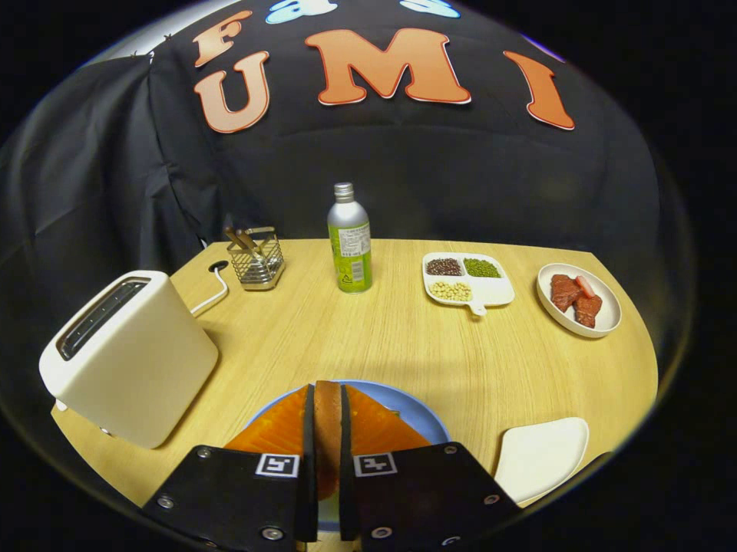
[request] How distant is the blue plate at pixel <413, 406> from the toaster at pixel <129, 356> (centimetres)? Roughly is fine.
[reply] 28 cm
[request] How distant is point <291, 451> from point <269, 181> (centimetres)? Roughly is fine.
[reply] 77 cm
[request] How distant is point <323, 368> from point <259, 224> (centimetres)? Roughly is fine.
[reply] 68 cm
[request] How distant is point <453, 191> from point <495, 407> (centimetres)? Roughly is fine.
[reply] 54 cm
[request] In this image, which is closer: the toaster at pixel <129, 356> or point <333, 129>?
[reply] The toaster at pixel <129, 356>
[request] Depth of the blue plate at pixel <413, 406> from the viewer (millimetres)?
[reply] 209 mm
